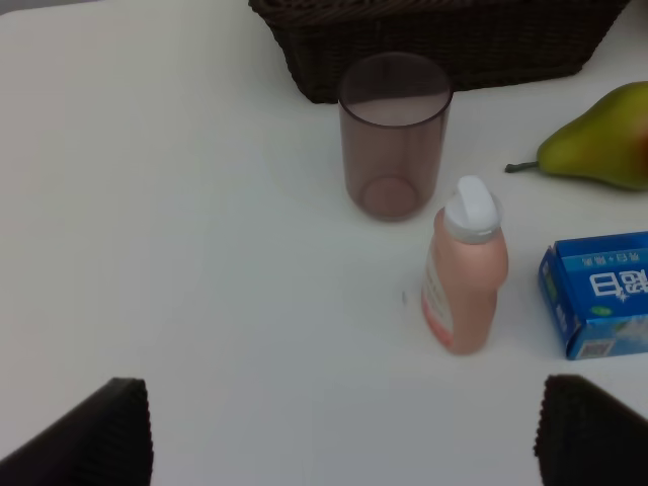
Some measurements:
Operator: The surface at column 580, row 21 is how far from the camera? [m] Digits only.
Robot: 0.380
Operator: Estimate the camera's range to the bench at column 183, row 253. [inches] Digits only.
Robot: 13.8
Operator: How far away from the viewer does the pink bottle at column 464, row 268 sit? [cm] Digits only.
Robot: 25.5
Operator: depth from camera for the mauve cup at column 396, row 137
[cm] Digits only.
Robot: 29.6
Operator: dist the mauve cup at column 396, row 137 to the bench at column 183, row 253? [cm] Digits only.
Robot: 13.9
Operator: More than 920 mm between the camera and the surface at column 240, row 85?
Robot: no
